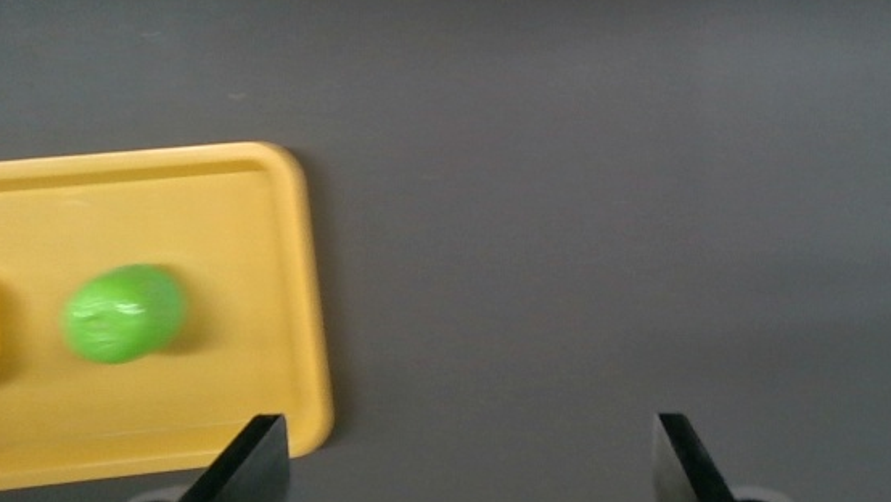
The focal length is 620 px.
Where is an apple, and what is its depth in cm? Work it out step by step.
Pixel: (121, 312)
Endpoints: (109, 272), (139, 355)
Size in the image = √((139 − 109)² + (355 − 272)²) = 88 px
Physical size ≈ 7.0 cm
Distance = focal length × physical size ÷ size in the image = 620 × 7.0 ÷ 88 = 49.3 cm
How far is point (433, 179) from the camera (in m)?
0.534
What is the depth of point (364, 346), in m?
0.544
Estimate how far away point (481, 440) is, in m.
0.560
